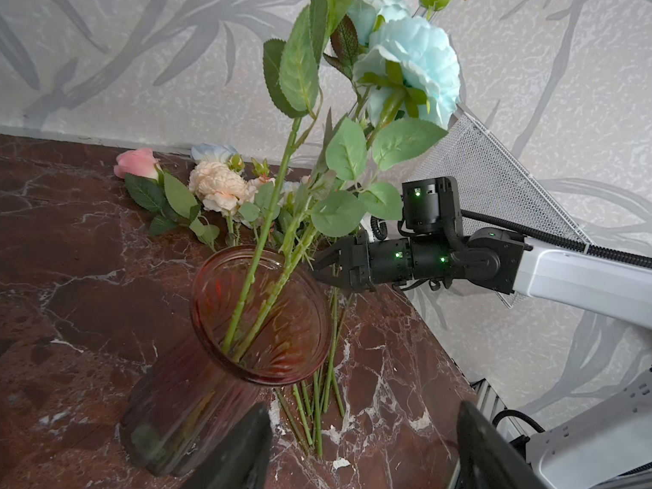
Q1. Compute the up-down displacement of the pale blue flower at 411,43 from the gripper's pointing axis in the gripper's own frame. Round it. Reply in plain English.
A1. In tool coordinates, the vertical delta from the gripper's pointing axis to the pale blue flower at 411,43 is 12 centimetres up.

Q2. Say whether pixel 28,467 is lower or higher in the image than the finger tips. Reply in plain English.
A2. Pixel 28,467 is lower in the image.

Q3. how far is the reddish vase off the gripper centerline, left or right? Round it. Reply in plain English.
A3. The left-right offset of the reddish vase with respect to the end effector is 12 centimetres left.

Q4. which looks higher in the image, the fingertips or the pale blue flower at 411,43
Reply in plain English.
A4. The pale blue flower at 411,43 is higher in the image.

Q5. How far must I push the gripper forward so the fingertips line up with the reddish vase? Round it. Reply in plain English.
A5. To be level with the reddish vase, the gripper must still advance 8 centimetres.

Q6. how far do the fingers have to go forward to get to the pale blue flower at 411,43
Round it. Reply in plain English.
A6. To be level with the pale blue flower at 411,43, the gripper must still advance 15 centimetres.

